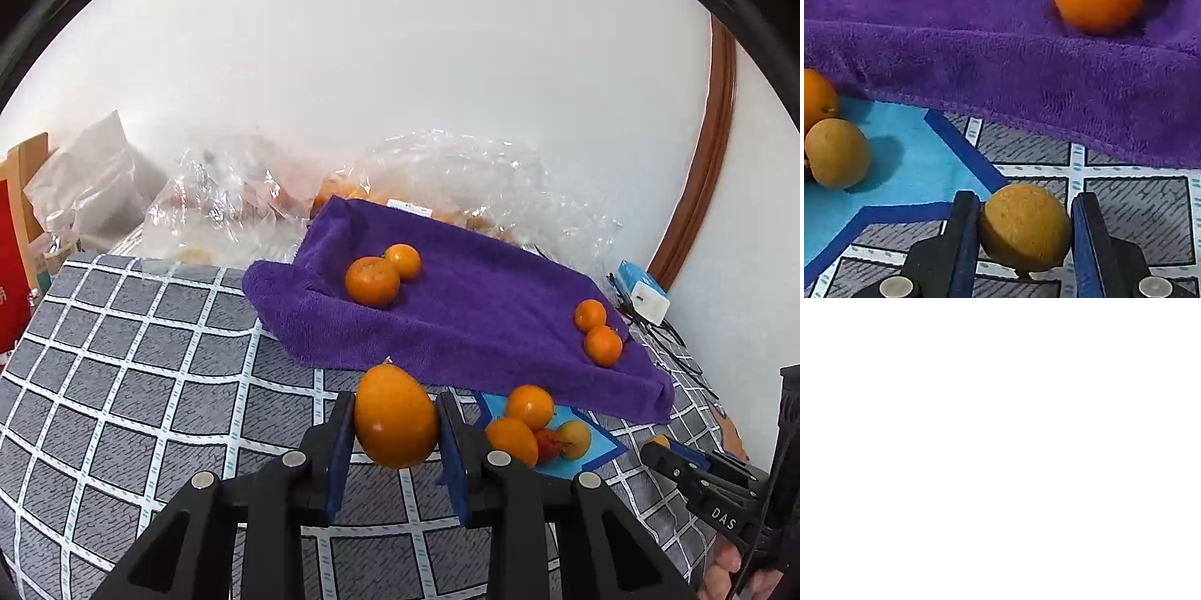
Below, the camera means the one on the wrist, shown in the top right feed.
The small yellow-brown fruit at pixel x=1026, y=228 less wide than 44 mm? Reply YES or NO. YES
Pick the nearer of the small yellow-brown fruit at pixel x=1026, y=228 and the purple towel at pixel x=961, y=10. Closer: the small yellow-brown fruit
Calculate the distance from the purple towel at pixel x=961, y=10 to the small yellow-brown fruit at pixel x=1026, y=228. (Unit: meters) I get 0.155 m.
